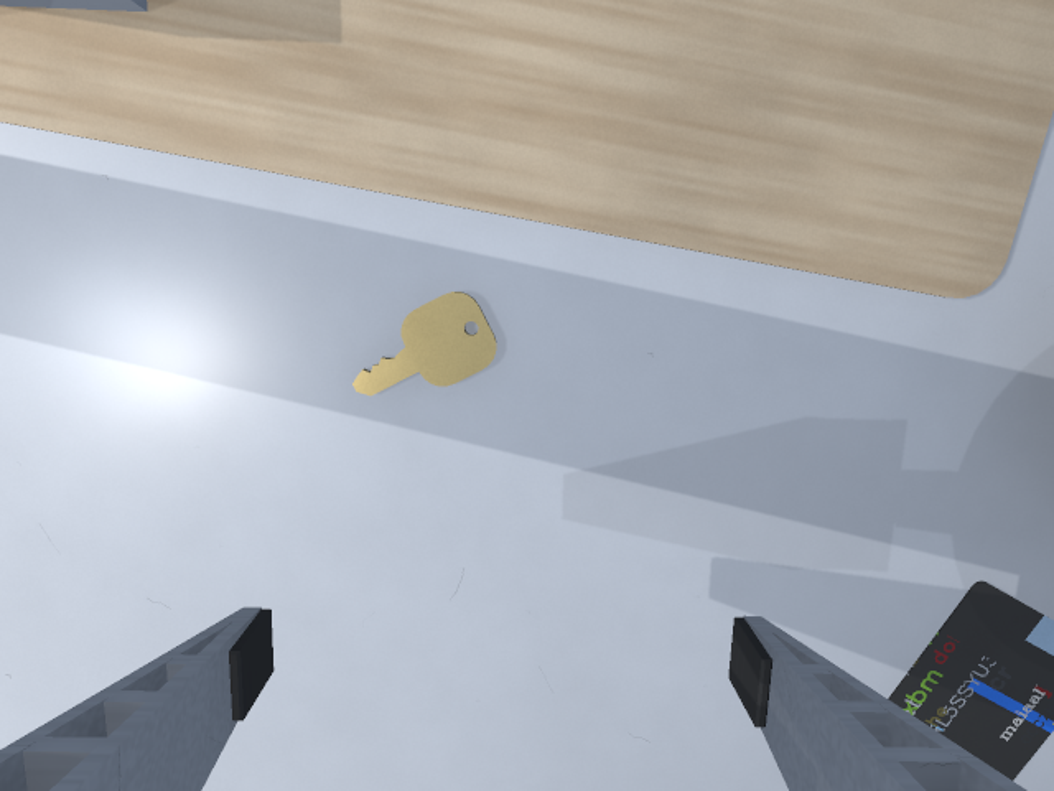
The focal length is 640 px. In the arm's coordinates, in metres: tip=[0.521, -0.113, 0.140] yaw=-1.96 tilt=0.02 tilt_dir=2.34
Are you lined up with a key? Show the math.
Key: pixel (435, 346)
Spot straight below the gripper: (509, 497)
Gap right in the image ~ -0.022 m
Gap up in the image ~ 0.045 m
Image right, in the arm's axes = (cos(yaw), sin(yaw)) = (cos(-1.96), sin(-1.96)) = (-0.379, -0.925)
Image up, in the arm's axes = (-sin(yaw), cos(yaw)) = (0.925, -0.379)
Move = gap right * image right + gap up * image up = -0.022 * (-0.379, -0.925) + 0.045 * (0.925, -0.379) = (0.050, 0.003) m
Goal = tip + move = (0.521, -0.113) + (0.050, 0.003) = (0.571, -0.110) m
Length of the move = sqrt(0.050**2 + 0.003**2) = 0.050 m
Lined up (within 0.02 m)? 0.050 >= 0.02, so no
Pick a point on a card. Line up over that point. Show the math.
Card: pixel (987, 679)
Spot straight below the gripper: (509, 497)
Gap right in the image ~ 0.155 m
Gap up in the image ~ -0.057 m
Image right, in the arm's axes = (cos(yaw), sin(yaw)) = (cos(-1.96), sin(-1.96)) = (-0.379, -0.925)
Image up, in the arm's axes = (-sin(yaw), cos(yaw)) = (0.925, -0.379)
Move = gap right * image right + gap up * image up = 0.155 * (-0.379, -0.925) + (-0.057) * (0.925, -0.379) = (-0.111, -0.122) m
Goal = tip + move = (0.521, -0.113) + (-0.111, -0.122) = (0.410, -0.235) m
Length of the move = sqrt((-0.111)**2 + (-0.122)**2) = 0.165 m
Lined up before moving (within 0.02 m)? 0.165 >= 0.02, so no
